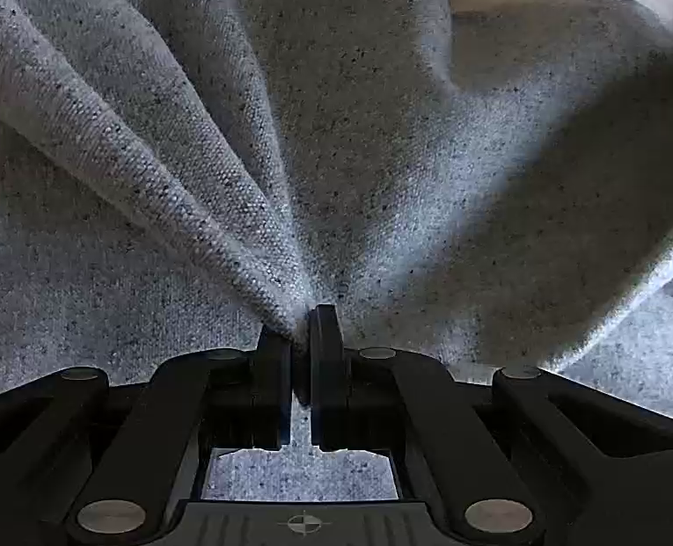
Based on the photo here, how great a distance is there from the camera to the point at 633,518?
0.062 metres

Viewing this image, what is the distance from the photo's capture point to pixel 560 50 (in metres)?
0.219

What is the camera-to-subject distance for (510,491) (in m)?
0.068

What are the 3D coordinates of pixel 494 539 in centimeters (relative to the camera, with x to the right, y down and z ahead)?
(1.6, 2.8, 6.2)

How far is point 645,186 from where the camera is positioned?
0.743ft

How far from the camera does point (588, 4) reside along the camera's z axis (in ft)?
0.796

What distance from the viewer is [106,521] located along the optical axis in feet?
0.206

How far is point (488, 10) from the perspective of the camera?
0.809 feet

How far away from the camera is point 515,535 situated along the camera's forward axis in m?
0.062

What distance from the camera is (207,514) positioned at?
6.6 cm

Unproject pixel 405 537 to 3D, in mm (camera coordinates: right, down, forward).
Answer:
(7, 28, 63)
